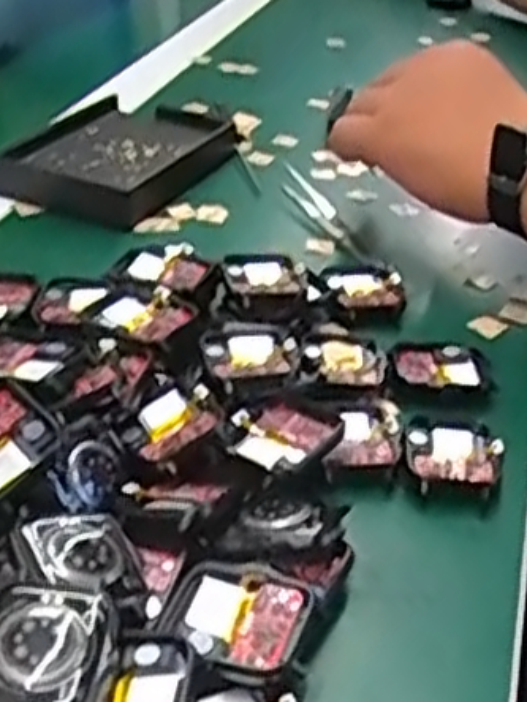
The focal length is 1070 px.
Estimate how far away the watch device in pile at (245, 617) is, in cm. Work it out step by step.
Edges: (180, 584), (300, 643)
Actual size: about 4.1 cm
Apparent size = sqrt((300 - 180)^2 + (643 - 584)^2) = 134 px
Depth = focal length * actual size / apparent size = 1070 * 4.1 / 134 = 32.7 cm
